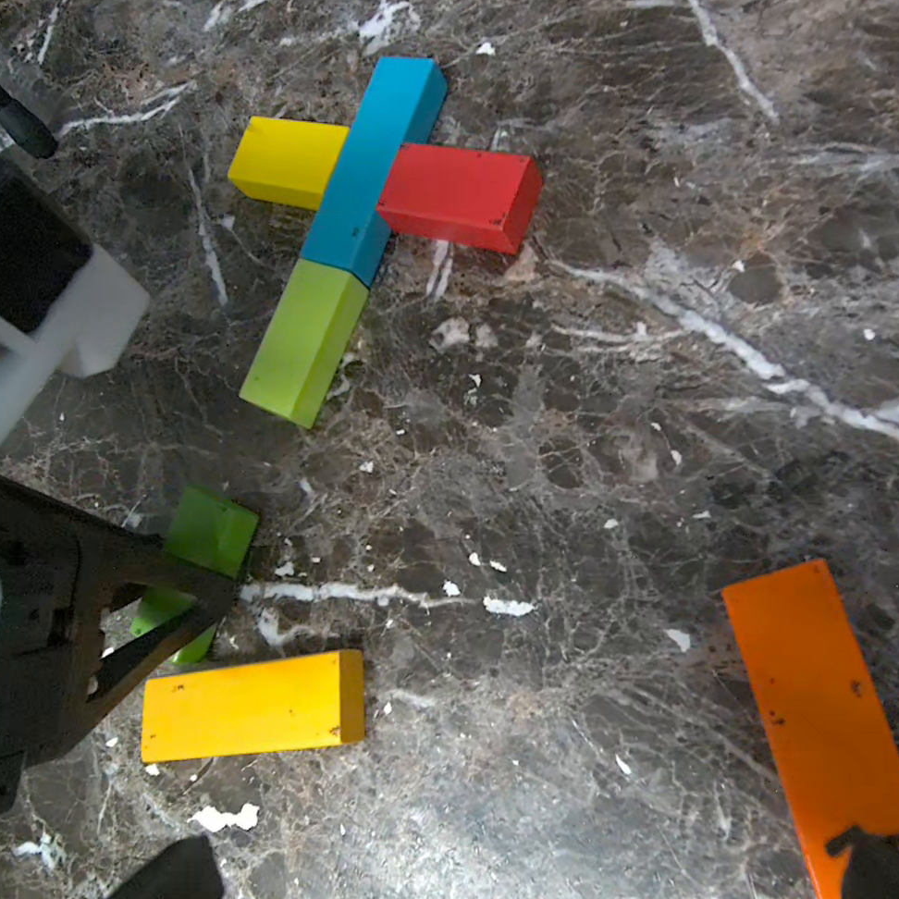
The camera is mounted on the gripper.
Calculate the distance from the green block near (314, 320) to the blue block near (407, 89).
Around 9.8 centimetres.
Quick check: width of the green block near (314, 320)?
Around 3.3 centimetres.
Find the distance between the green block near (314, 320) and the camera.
Around 25.1 centimetres.
